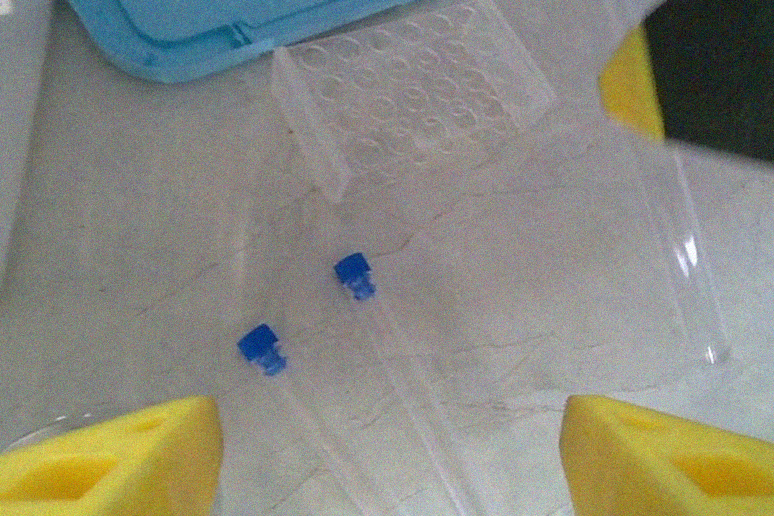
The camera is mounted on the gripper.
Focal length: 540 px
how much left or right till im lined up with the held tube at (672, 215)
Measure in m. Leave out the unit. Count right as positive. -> +0.174
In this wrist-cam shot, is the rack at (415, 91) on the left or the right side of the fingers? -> right
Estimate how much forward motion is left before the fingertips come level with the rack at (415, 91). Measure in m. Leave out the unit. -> 0.207
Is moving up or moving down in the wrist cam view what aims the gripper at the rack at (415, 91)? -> up
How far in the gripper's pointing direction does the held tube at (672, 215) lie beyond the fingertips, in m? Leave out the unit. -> 0.224
